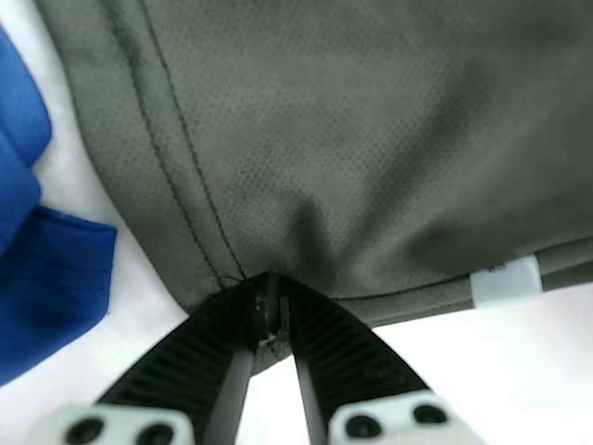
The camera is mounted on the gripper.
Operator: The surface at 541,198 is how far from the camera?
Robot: Approximately 0.144m.
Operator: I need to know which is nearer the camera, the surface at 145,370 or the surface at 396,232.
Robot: Looks like the surface at 145,370.
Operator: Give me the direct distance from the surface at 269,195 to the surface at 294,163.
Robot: I get 0.013m.
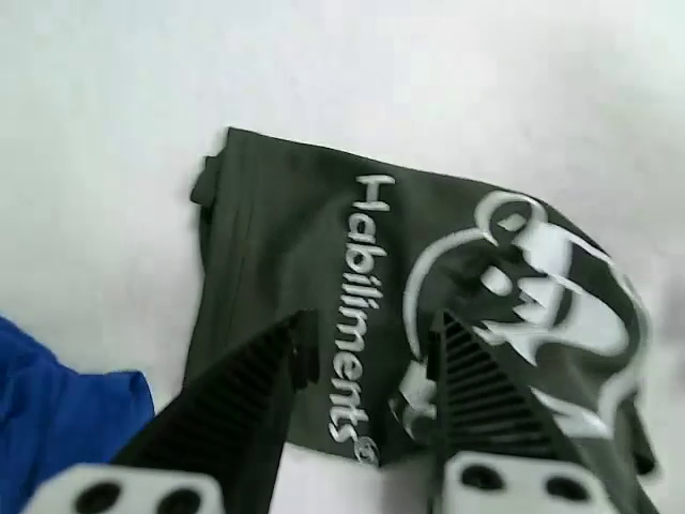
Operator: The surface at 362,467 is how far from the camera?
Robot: Approximately 0.246m.
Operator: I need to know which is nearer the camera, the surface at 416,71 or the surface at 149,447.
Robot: Looks like the surface at 149,447.
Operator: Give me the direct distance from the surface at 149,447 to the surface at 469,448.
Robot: I get 0.054m.
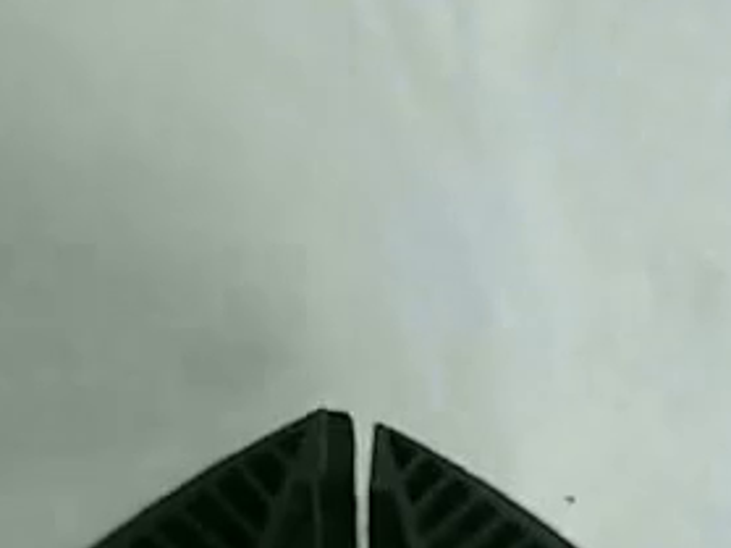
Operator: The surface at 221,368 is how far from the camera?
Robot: Approximately 0.135m.
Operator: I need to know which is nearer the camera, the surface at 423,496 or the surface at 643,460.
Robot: Looks like the surface at 423,496.
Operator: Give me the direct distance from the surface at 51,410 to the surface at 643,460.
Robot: I get 0.069m.
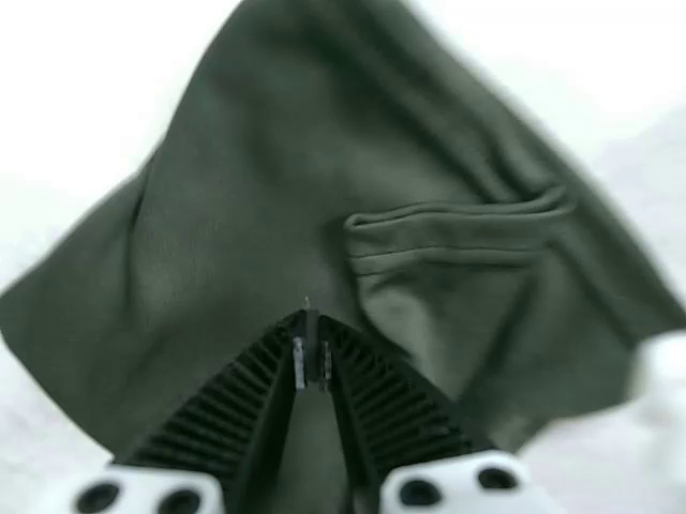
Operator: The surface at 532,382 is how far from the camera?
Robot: Approximately 0.160m.
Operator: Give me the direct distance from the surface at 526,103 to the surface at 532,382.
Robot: I get 0.090m.
